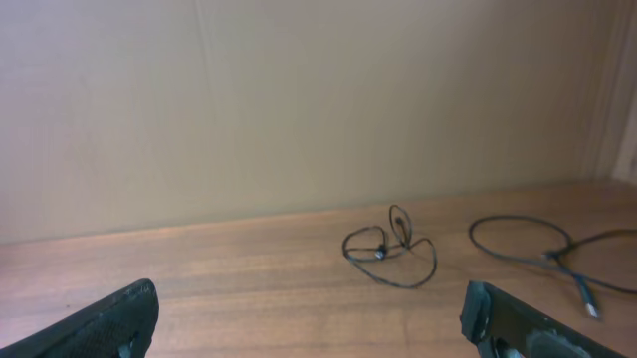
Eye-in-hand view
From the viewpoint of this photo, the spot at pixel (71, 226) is 74.8 centimetres away.
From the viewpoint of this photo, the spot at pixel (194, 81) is 60.4 centimetres away.
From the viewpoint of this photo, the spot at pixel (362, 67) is 58.3 centimetres away.
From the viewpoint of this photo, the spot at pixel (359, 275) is 48.6 centimetres away.
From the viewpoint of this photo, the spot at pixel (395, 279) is 46.6 centimetres away.
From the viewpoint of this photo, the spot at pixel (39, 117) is 64.5 centimetres away.
